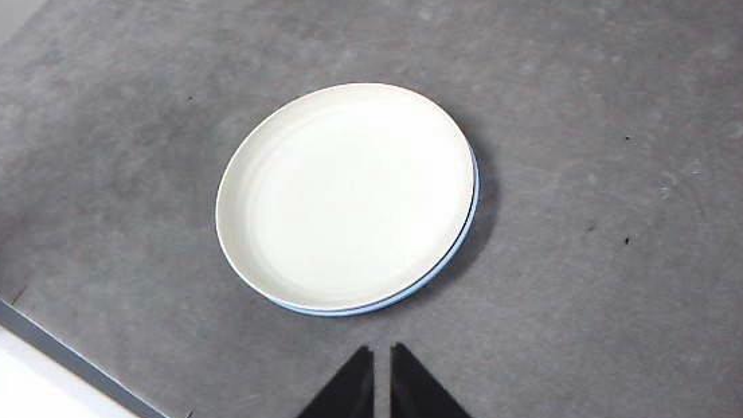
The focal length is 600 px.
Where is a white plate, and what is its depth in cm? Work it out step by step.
Pixel: (348, 192)
Endpoints: (256, 289), (438, 107)
Span in the image = √((438 - 256)² + (289 - 107)²) = 257 px
Real span ≈ 19.8 cm
Depth = focal length · real span / span in the image = 600 · 19.8 / 257 = 46.2 cm
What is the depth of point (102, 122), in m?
0.626
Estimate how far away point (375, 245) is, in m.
0.452
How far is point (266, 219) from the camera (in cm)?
49.0
